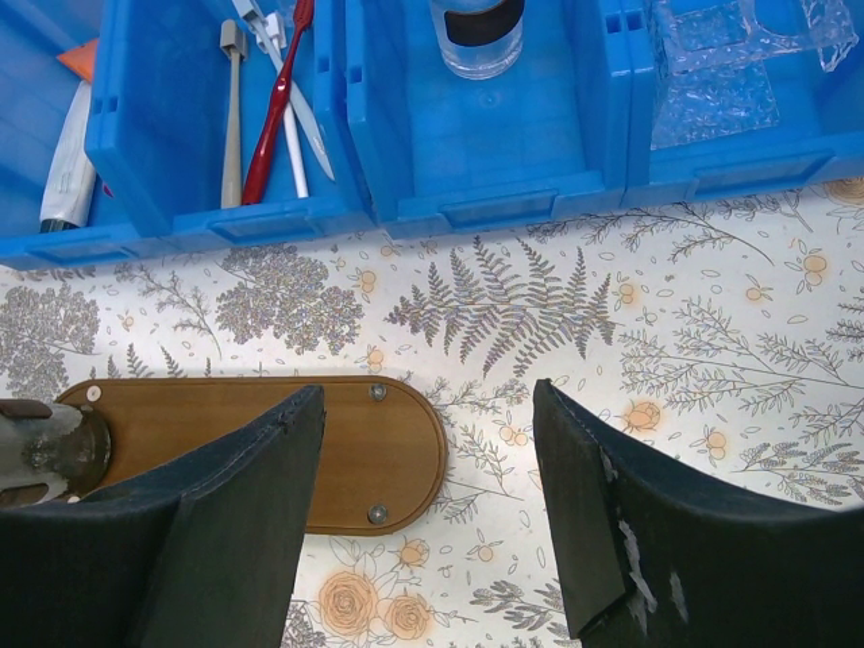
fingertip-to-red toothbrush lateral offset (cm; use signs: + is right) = -13
